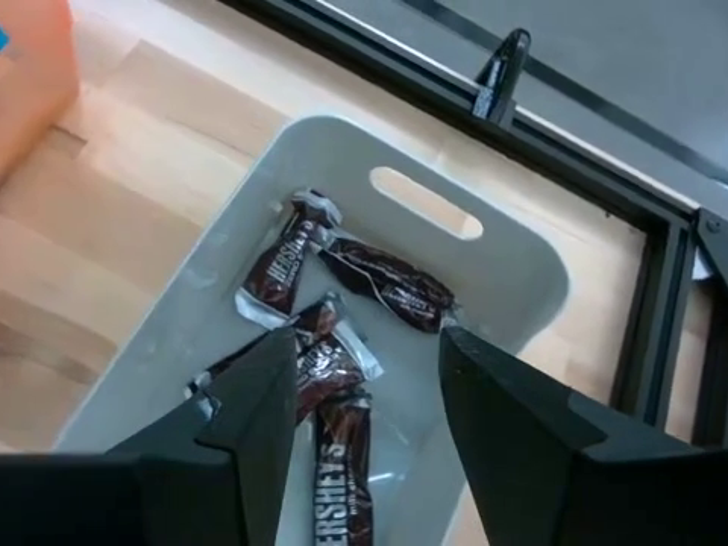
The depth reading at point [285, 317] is 245 millimetres.
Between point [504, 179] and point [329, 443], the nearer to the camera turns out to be point [329, 443].
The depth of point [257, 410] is 67 millimetres.
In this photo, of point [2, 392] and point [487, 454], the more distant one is point [2, 392].
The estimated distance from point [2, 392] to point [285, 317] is 132 millimetres.
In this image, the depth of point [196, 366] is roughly 231 millimetres.
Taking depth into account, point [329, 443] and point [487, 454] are 154 millimetres apart.
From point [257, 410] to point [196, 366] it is 179 millimetres.
